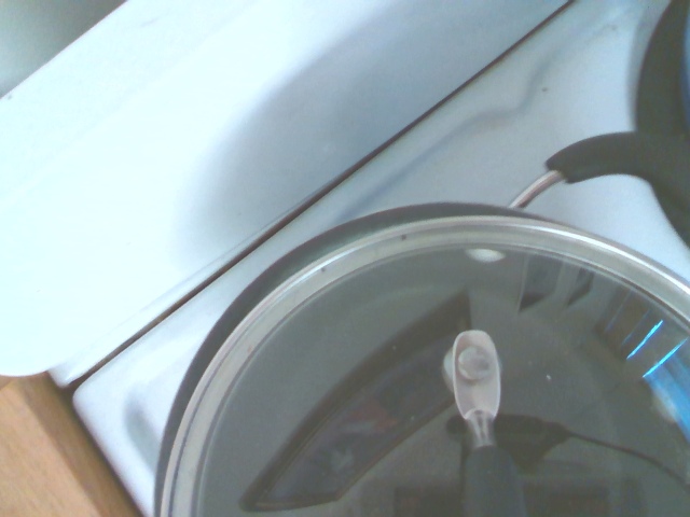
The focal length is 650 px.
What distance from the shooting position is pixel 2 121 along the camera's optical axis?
0.202m

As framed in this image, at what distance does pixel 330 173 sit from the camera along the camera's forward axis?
0.917 ft

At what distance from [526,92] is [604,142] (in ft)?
0.339

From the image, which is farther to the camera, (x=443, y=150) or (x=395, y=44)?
(x=443, y=150)

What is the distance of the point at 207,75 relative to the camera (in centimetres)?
20.3

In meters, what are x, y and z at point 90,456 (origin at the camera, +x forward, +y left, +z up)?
(0.282, 0.110, -0.087)

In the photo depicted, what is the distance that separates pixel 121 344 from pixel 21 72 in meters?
0.140

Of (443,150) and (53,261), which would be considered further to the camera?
(443,150)

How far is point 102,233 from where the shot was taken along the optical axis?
225mm

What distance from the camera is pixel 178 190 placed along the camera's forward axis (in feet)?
0.756

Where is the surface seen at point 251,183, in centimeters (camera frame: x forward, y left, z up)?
(25.1, 3.6, 2.7)

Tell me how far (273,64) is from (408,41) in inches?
2.30

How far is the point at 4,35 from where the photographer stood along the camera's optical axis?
0.319 meters

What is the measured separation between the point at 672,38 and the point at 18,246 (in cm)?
27.5

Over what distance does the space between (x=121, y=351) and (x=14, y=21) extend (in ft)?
0.556

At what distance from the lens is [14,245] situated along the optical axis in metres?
0.207

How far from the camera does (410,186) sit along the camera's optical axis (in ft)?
0.964

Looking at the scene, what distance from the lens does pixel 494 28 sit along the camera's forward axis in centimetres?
27.3

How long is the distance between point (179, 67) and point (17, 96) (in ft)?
0.169

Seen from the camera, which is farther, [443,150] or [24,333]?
[443,150]

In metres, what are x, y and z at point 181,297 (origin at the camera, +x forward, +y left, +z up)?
(0.292, 0.073, -0.020)
